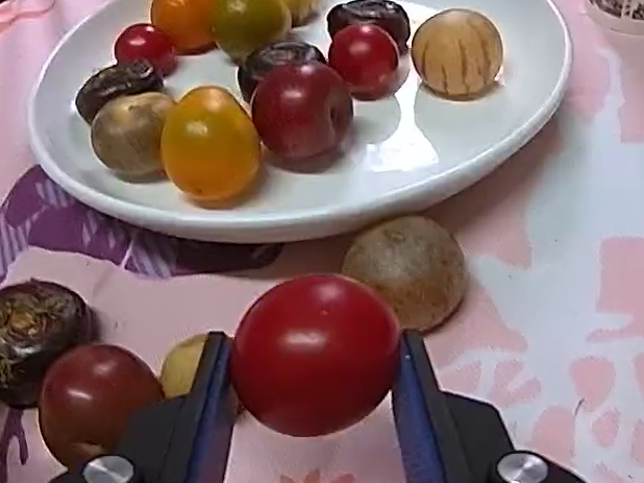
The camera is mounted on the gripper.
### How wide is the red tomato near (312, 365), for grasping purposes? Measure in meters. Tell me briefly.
Edge to edge, the red tomato near (312, 365) spans 0.031 meters.

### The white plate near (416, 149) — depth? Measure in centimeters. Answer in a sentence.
The distance from the camera to the white plate near (416, 149) is 26.2 centimeters.

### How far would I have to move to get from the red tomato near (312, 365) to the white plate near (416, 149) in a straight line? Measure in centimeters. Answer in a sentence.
Measured in 3D, the distance from the red tomato near (312, 365) to the white plate near (416, 149) is 16.3 centimeters.

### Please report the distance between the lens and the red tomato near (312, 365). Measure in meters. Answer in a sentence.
Looking through the camera, the red tomato near (312, 365) is about 0.111 meters away.

